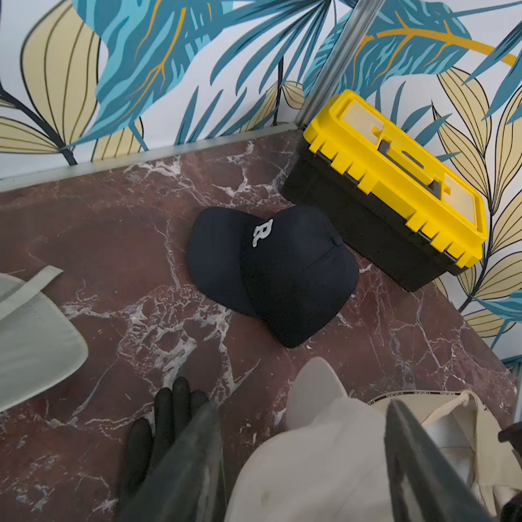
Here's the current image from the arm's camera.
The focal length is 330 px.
Looking at this frame, should the TCP go left to align with the white letter at (261, 231)?
A) No
B) Yes
B) Yes
What is the forward (approach-axis) distance from the jaw tips to the white letter at (261, 231)?
A) 16.5 cm
B) 34.7 cm
B) 34.7 cm
